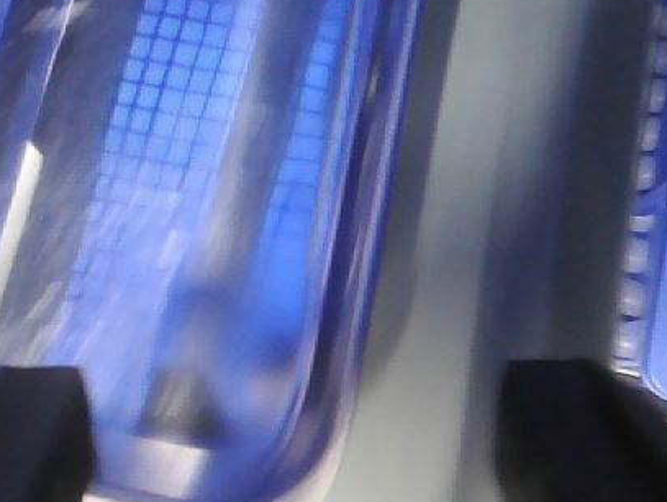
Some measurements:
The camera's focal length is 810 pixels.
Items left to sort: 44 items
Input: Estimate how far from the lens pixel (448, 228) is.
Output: The depth is 218 mm.
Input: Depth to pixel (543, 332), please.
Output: It's 214 mm away.
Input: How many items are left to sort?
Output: 44 items.
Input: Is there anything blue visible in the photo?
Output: Yes, there is.
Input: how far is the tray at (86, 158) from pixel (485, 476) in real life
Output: Roughly 141 mm in a straight line.
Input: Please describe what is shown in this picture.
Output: The picture is a blurry close-up of a shiny, transparent-looking blue container with a grid pattern, resting on a grey surface, with part of another blue object at the right edge and dark gripper fingers at the bottom corners.
